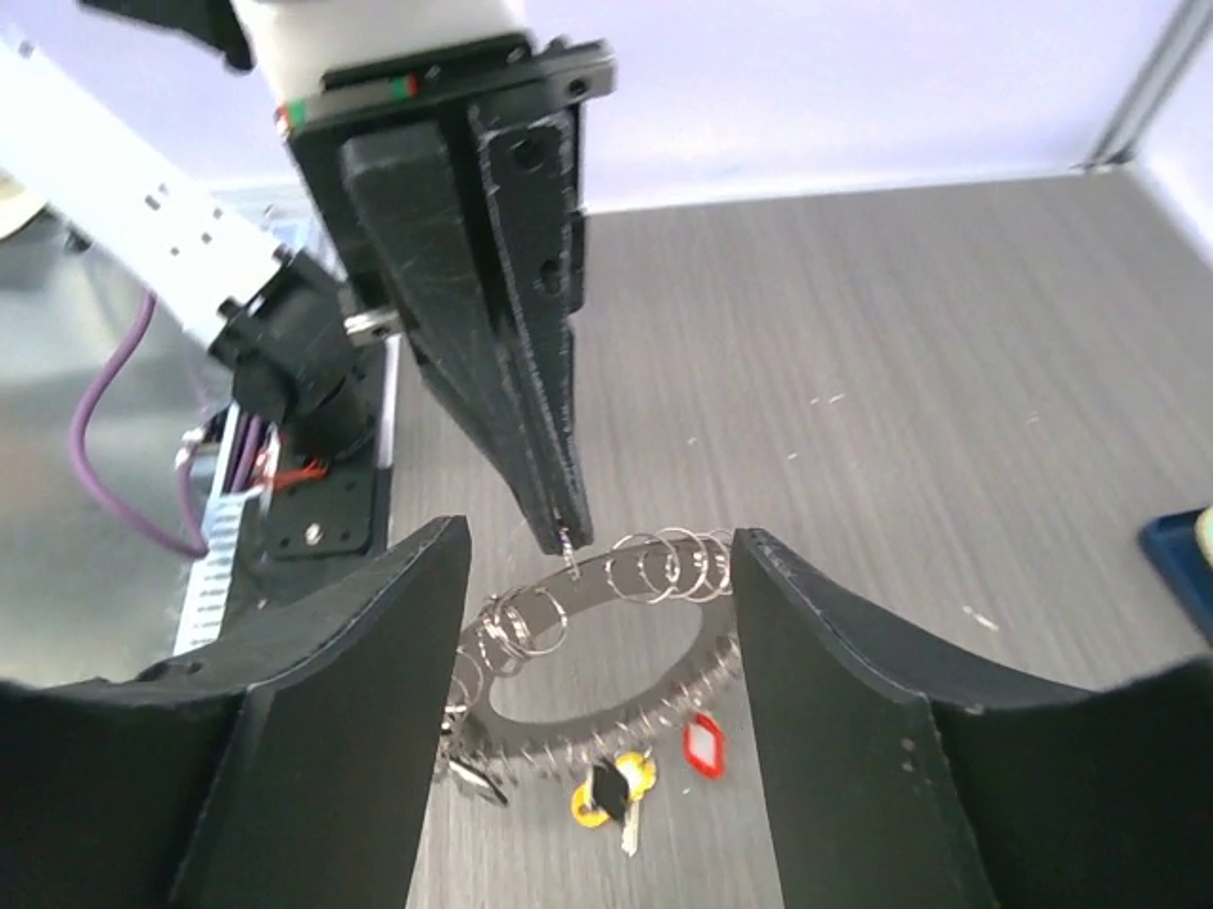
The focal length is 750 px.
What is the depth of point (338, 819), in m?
0.08
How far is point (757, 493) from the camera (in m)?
0.51
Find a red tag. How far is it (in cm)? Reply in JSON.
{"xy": [702, 737], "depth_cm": 41.8}
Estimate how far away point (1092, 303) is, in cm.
61.2
